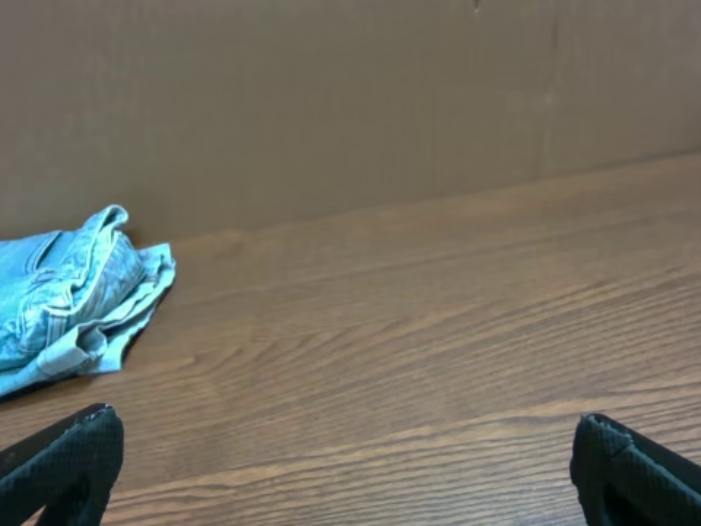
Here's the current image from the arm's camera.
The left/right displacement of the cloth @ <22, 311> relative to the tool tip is 28.7 centimeters left.
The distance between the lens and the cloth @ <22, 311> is 41.1 centimeters.
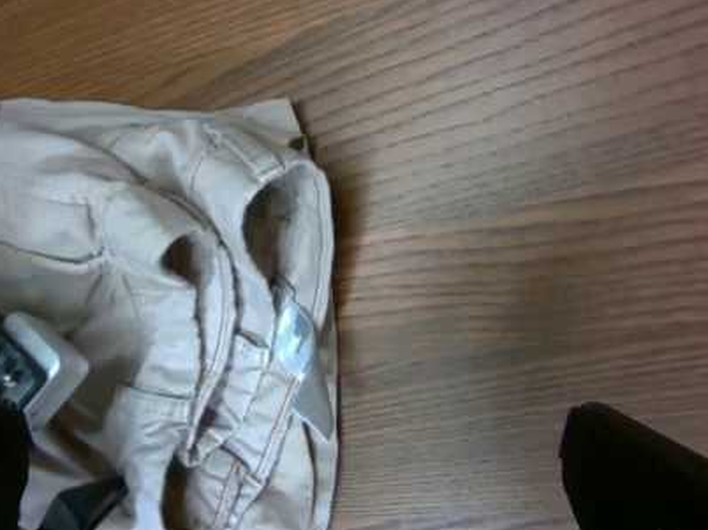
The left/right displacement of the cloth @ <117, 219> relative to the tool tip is 8.8 centimeters left.
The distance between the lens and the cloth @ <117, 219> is 28.0 centimeters.
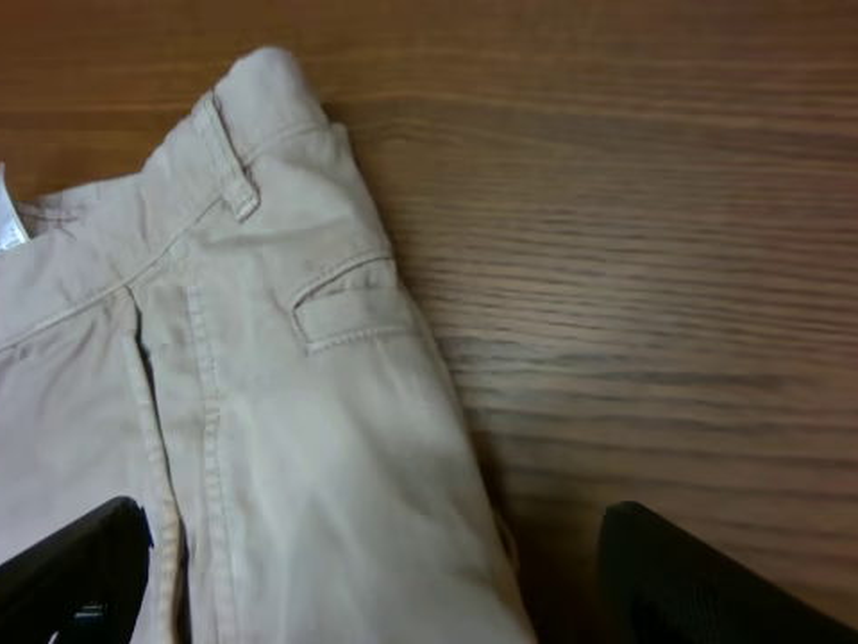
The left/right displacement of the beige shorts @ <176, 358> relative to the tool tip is 7.5 centimeters left.
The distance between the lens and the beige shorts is 22.1 centimeters.
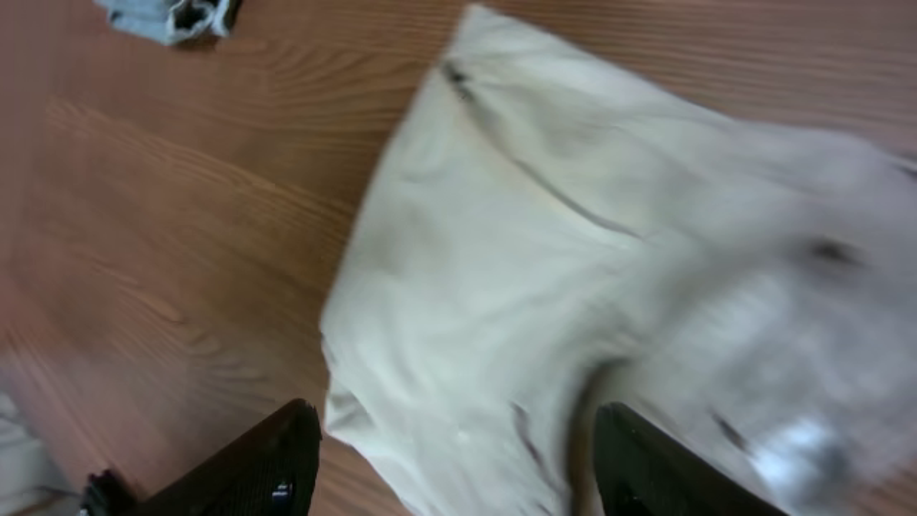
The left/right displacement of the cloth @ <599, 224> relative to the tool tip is 6.2 centimeters right.
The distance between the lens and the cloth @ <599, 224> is 19.9 centimeters.
